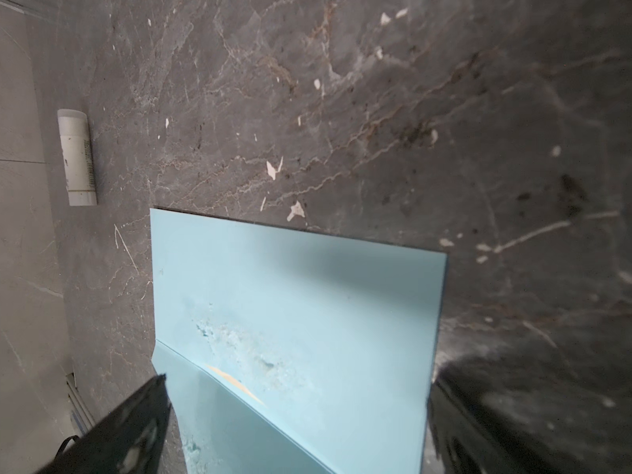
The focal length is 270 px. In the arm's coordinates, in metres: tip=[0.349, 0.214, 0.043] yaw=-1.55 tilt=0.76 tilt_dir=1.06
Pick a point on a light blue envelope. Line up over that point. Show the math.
Light blue envelope: pixel (297, 320)
Where the gripper would land: (342, 351)
Offset right in the image ≈ -0.026 m
Offset up in the image ≈ 0.008 m
Image right, in the arm's axes = (cos(yaw), sin(yaw)) = (cos(-1.55), sin(-1.55)) = (0.021, -1.000)
Image up, in the arm's axes = (-sin(yaw), cos(yaw)) = (1.000, 0.021)
Move = offset right × image right + offset up × image up = -0.026 × (0.021, -1.000) + 0.008 × (1.000, 0.021) = (0.007, 0.026) m
Goal = tip + move = (0.349, 0.214) + (0.007, 0.026) = (0.356, 0.240) m
Distance to move = √(0.007² + 0.026²) = 0.027 m
Lined up to begin with (within 0.02 m)? 0.027 ≥ 0.02, so no
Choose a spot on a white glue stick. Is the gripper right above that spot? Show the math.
White glue stick: pixel (73, 121)
Where the gripper would land: (342, 351)
Offset right in the image ≈ -0.325 m
Offset up in the image ≈ 0.149 m
Image right, in the arm's axes = (cos(yaw), sin(yaw)) = (cos(-1.55), sin(-1.55)) = (0.021, -1.000)
Image up, in the arm's axes = (-sin(yaw), cos(yaw)) = (1.000, 0.021)
Move = offset right × image right + offset up × image up = -0.325 × (0.021, -1.000) + 0.149 × (1.000, 0.021) = (0.142, 0.328) m
Goal = tip + move = (0.349, 0.214) + (0.142, 0.328) = (0.491, 0.542) m
Distance to move = √(0.142² + 0.328²) = 0.357 m
Lined up (within 0.02 m)? 0.357 ≥ 0.02, so no
